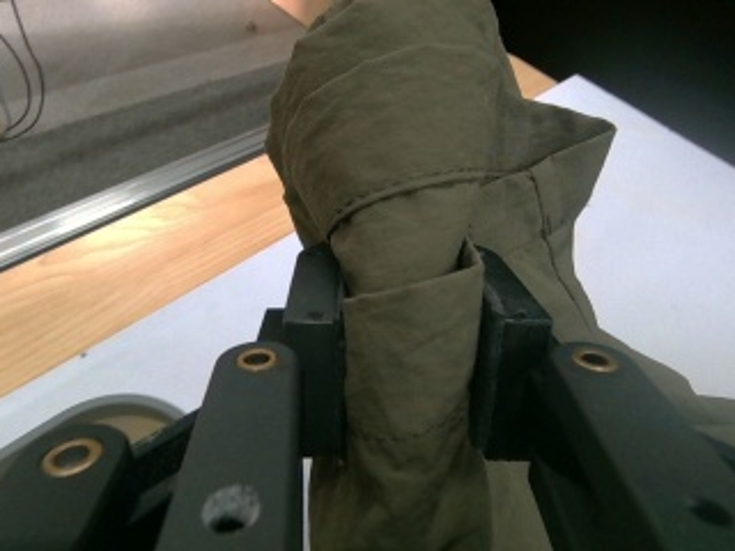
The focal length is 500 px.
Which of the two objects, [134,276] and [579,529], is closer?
[579,529]

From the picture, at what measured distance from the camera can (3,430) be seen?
25.7 cm

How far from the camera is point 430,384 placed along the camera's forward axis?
81 mm

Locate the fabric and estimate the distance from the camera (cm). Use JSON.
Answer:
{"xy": [407, 285], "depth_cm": 7.9}

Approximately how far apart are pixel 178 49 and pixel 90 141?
1.781 feet

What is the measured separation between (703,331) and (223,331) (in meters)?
0.36

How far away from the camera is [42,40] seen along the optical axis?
1.61 metres

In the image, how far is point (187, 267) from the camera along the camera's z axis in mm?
365

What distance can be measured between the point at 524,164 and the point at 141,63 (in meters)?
1.80

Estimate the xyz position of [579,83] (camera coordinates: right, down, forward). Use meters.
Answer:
(0.244, -0.222, 0.586)

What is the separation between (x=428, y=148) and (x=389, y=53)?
1.8 cm

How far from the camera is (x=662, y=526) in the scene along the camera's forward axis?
4.7cm

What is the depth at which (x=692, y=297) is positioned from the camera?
1.352 ft

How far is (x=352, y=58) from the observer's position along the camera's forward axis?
0.09 metres

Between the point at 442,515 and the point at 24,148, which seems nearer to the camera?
the point at 442,515

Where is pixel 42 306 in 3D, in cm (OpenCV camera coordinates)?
(-22.0, 2.1, 32.4)

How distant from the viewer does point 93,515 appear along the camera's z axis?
0.163 feet

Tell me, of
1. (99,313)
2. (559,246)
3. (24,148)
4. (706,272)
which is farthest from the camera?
(24,148)
